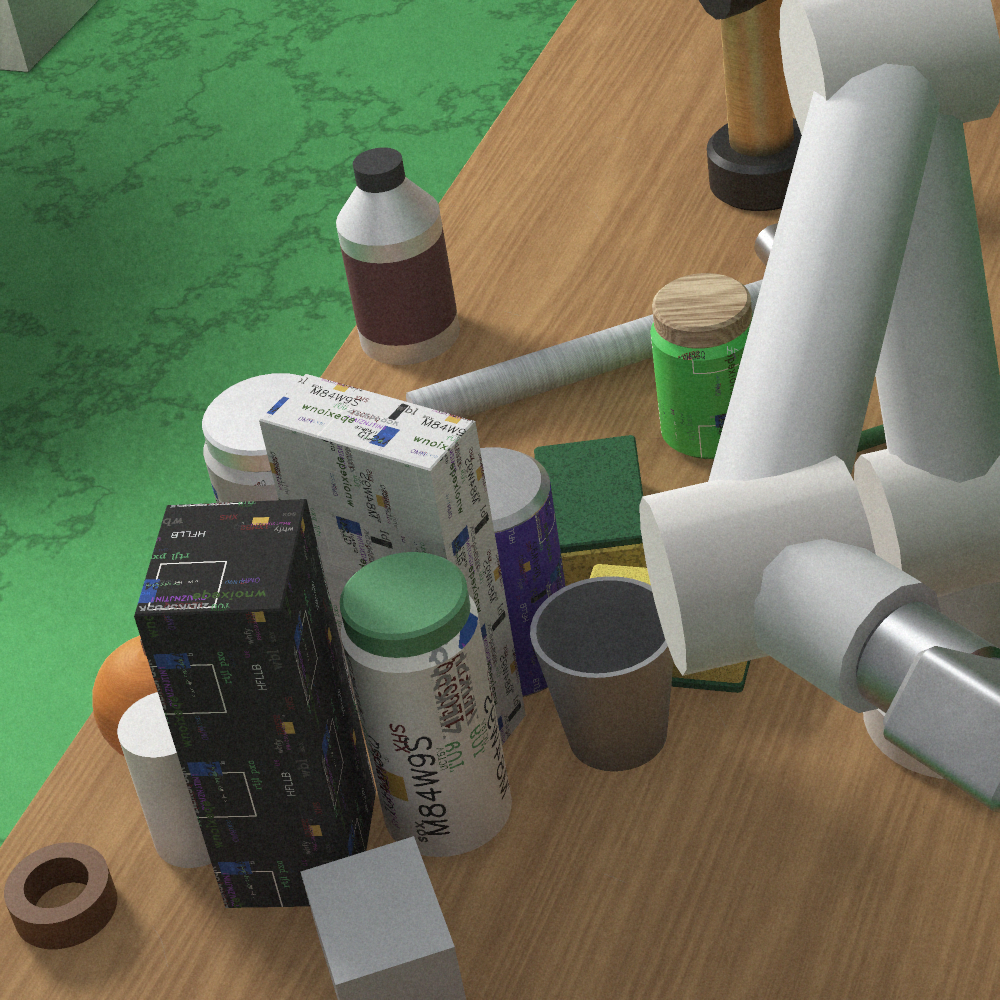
Input: how far between the cup at (606, 641) and the sponge at (595, 503)
Measure in m.
Output: 0.12
Input: Given 2 m, is the sponge at (595, 503) nearer the camera than that?
Output: Yes.
Input: From pixel (215, 409), how far is the box at (256, 695)? Measure in m.
Output: 0.27
Input: I'm trying to figure out if pixel (197, 398) or pixel (282, 848) is closer to the camera. Which?
Output: pixel (282, 848)
Input: From where this photo was taken, how far away is the cup at (606, 641)? Measure in m.
Output: 1.17
Input: Depth estimate for pixel (746, 34), please. Measure in m.
Output: 1.45
